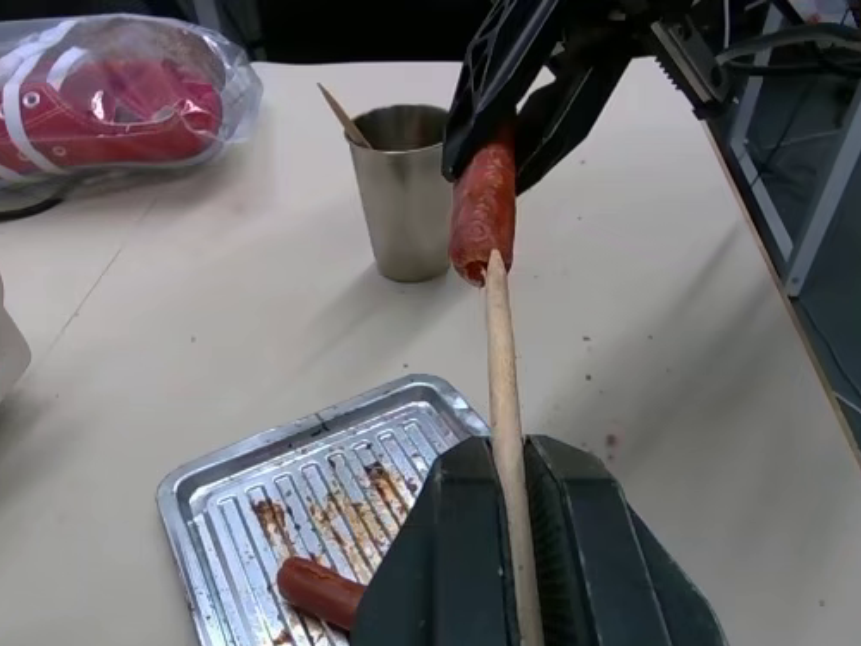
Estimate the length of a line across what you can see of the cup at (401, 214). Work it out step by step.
True size ≈ 9.7 cm
Endpoints: (396, 105), (405, 281)
Apparent size = sqrt((405 - 396)^2 + (281 - 105)^2) = 176 px
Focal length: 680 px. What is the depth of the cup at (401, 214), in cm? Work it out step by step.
Distance from the camera = focal length * true size / apparent size = 680 * 9.7 / 176 = 37.5 cm
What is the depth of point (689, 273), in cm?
41.0
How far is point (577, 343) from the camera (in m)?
0.364
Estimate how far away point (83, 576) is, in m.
0.265
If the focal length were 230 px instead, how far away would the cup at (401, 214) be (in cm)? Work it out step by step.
Distance from the camera = focal length * true size / apparent size = 230 * 9.7 / 176 = 12.7 cm
